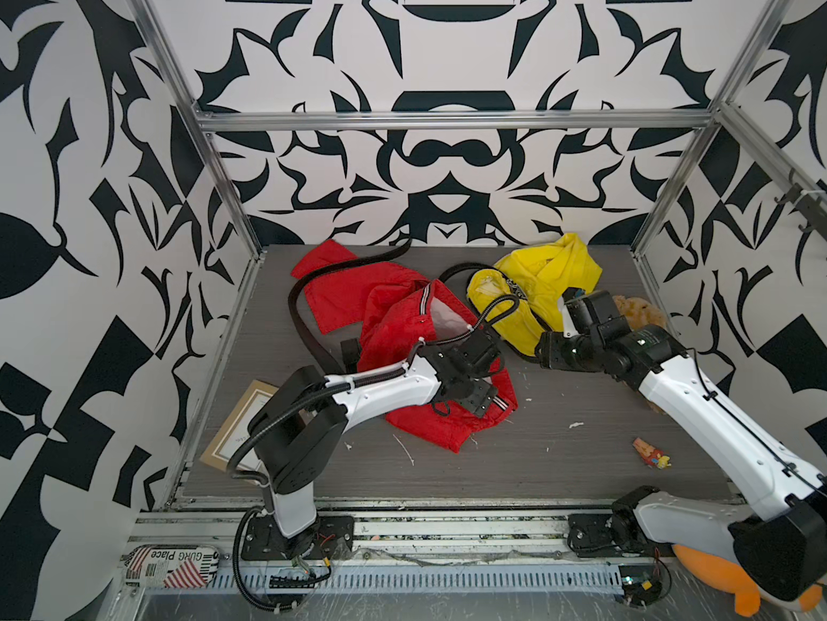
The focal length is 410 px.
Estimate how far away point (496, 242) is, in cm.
126.6
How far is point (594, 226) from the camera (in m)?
1.220
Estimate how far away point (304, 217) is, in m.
1.179
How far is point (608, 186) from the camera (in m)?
1.108
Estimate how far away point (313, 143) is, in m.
1.004
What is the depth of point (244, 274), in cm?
122.5
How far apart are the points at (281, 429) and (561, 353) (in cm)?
46.5
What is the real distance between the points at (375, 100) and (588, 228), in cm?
71.8
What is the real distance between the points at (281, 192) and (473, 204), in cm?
53.1
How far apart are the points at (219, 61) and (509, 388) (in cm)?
94.0
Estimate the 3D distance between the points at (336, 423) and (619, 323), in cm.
41.7
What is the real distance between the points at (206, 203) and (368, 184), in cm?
41.1
